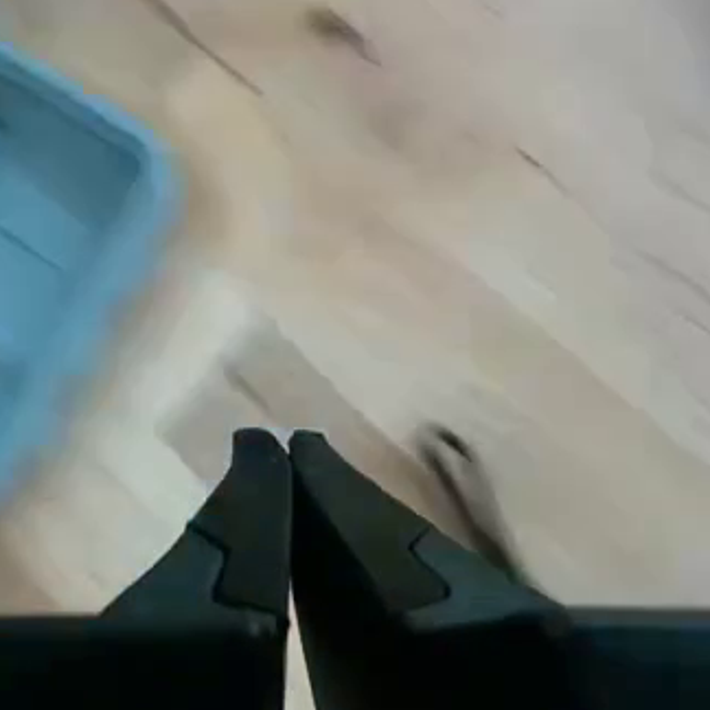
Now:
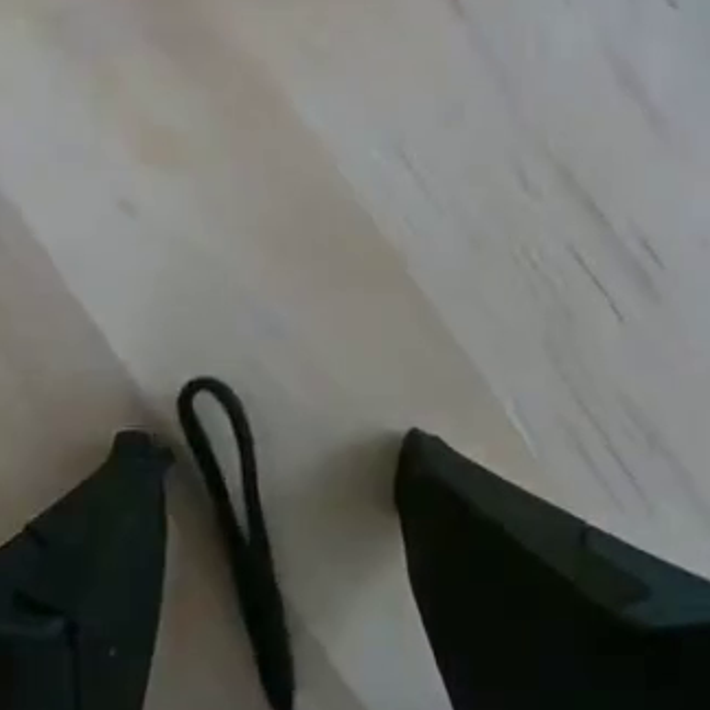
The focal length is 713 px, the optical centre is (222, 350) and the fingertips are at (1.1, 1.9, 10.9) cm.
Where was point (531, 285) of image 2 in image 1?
[663, 346]
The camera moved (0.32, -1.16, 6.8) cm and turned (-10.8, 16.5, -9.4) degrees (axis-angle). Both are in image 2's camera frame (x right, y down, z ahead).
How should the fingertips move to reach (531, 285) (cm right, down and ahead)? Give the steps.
In image 1: (663, 346)
Lens distortion: small
Without the rotation = (663, 346) rotated by (10.8, -16.5, 9.4) degrees = (425, 267)
Disparity in x = 425 − 531 = -106 px
Pixels from centre = 425 − 222 = 203 px
Depth = (focal length × move right − pixels from centre × move ahead) / disparity = (713 × 0.32 − 203 × 6.8) / (-106) = (228.16 − 1380.4) / (-106) = -1152.24 / (-106) = 10.9 cm
Right of the camera = (x − centre x) × depth / focal length = (531 − 222) × 10.9 / 713 = 4.7 cm
Down from the camera = (y − centre y) × depth / focal length = (285 − 350) × 10.9 / 713 = -1.0 cm
From the fingertips = (right, down, depth) − fingertips = (4.7, -1.0, 10.9) − (1.1, 1.9, 10.9) = (3.6, -2.9, 0.0) cm
Between the fingers? no
